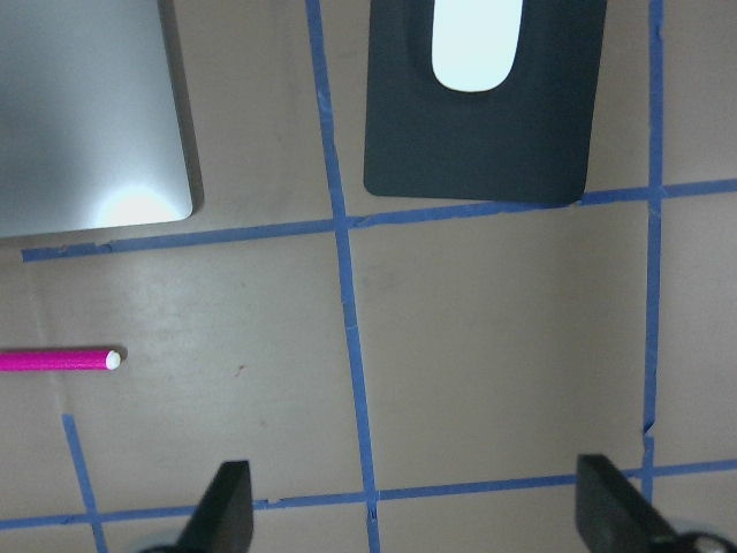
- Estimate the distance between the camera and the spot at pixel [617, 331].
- 42.9 centimetres
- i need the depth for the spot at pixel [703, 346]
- 43.1 centimetres
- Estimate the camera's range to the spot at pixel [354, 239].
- 41.1 centimetres
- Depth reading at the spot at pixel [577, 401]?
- 44.3 centimetres
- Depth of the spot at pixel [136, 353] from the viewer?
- 43.3 centimetres
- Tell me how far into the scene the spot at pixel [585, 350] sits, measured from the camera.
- 43.3 centimetres
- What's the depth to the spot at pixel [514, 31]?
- 37.6 centimetres
